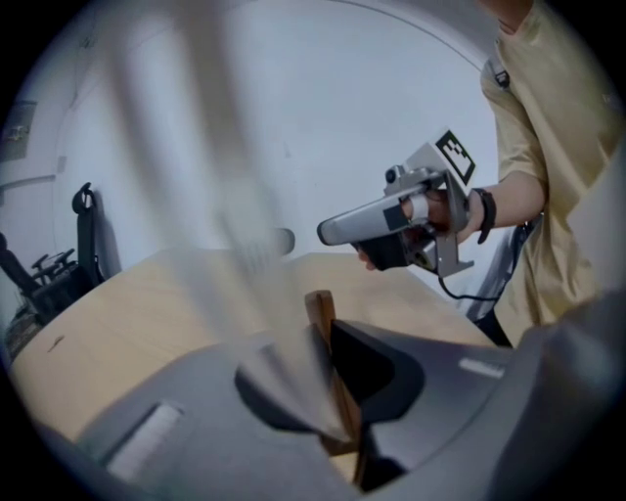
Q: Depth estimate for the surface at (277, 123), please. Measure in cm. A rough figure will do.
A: Approximately 41 cm
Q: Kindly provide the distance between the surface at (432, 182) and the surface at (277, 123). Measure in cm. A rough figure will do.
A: Approximately 53 cm
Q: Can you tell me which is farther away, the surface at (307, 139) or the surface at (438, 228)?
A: The surface at (307, 139)
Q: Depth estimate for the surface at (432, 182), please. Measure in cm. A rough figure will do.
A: Approximately 11 cm
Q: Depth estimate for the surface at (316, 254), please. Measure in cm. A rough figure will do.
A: Approximately 54 cm
